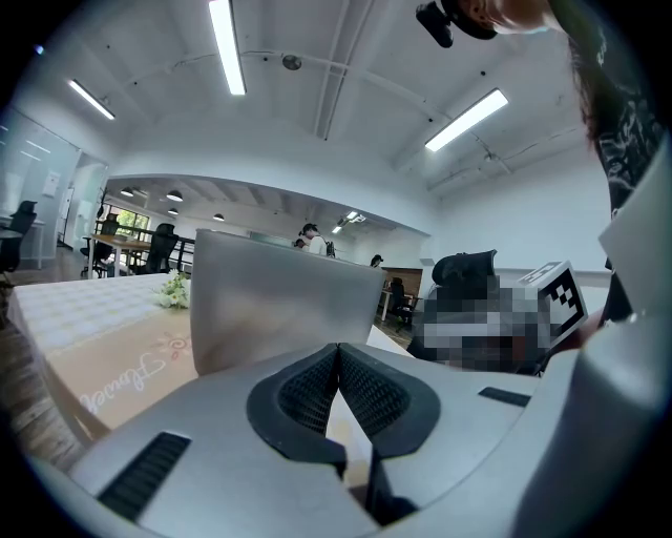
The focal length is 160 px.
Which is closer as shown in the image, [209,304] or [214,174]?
[209,304]

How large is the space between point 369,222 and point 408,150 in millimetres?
2697

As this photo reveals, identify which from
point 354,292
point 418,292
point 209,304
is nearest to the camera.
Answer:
point 209,304

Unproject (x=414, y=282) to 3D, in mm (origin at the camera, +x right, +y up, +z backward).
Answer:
(1967, -383, -3850)

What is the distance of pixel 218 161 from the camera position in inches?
92.25

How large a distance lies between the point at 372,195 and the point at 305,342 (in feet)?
10.924

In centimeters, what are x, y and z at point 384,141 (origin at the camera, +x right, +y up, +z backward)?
(93.5, 251.0, -260.6)

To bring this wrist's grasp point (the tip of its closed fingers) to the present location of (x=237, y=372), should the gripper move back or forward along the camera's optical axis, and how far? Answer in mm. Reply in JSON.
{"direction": "back", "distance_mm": 45}

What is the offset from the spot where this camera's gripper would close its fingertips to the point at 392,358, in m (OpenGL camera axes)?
(0.024, 0.000, 0.028)

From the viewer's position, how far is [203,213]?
13.551 ft

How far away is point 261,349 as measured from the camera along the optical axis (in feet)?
0.731

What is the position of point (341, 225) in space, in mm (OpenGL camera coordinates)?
(133, 1406, -5211)

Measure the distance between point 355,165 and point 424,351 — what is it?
3.369 metres

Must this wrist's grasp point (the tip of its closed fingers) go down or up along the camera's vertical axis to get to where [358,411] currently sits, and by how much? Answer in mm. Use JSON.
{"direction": "down", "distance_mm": 35}

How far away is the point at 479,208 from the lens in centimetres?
242.3

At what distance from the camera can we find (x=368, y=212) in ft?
10.196

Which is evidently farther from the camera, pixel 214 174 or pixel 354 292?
pixel 214 174

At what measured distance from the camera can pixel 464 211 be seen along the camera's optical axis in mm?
2746

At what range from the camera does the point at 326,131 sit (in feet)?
8.251

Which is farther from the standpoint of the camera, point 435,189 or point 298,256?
point 435,189

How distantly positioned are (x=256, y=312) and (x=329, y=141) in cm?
366.0

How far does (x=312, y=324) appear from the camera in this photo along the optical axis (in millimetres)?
260

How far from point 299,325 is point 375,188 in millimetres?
3419

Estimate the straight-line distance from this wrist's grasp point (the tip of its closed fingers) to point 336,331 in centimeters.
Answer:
19.2

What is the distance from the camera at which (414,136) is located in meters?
2.272

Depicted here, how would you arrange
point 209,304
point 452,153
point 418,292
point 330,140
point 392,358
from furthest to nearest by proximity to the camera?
1. point 418,292
2. point 330,140
3. point 452,153
4. point 209,304
5. point 392,358

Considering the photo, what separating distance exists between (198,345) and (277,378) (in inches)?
9.02
